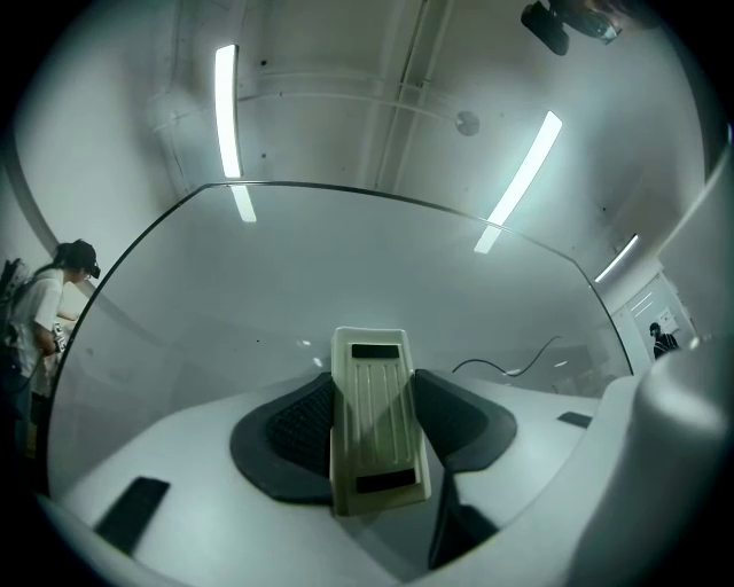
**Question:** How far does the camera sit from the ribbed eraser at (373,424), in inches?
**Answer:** 3.2 inches

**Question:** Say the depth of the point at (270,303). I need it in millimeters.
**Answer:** 159 millimeters

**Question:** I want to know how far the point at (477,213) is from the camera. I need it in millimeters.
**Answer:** 2240 millimeters

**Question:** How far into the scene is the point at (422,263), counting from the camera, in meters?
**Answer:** 0.232 meters

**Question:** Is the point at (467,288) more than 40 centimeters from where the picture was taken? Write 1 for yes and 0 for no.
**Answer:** 0

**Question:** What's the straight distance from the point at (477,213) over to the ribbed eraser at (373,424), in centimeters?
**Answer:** 296.9 centimeters

